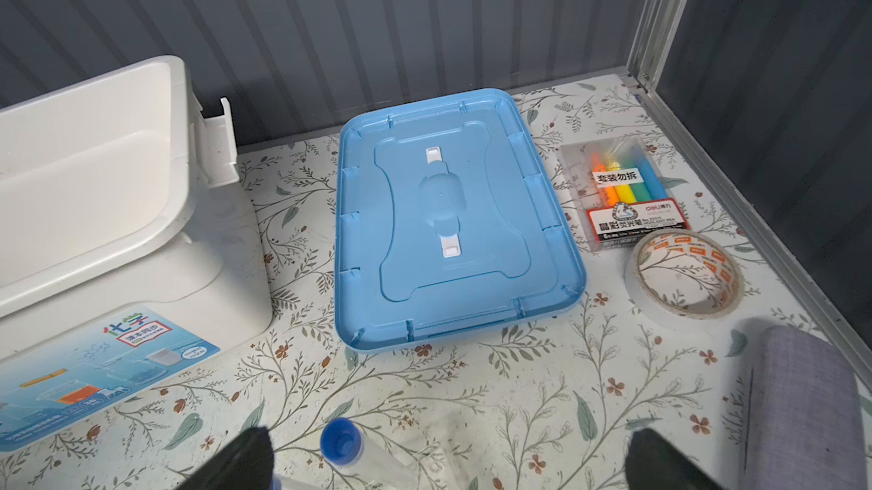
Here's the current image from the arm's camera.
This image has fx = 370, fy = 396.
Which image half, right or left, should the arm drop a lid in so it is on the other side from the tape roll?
left
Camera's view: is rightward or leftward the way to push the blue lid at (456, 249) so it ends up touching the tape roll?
rightward
